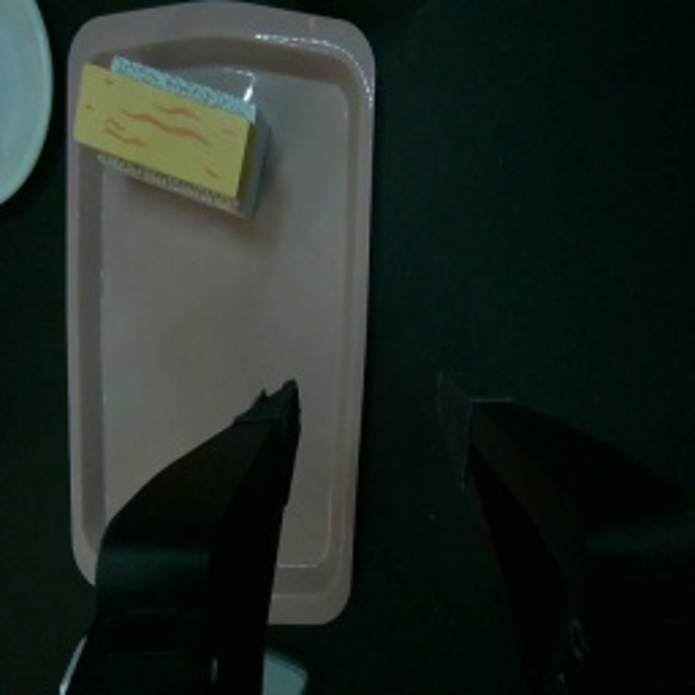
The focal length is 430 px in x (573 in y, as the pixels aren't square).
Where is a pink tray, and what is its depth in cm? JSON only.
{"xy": [194, 327], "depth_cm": 23.4}
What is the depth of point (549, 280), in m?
0.228
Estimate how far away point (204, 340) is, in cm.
23.3
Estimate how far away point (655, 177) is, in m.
0.220
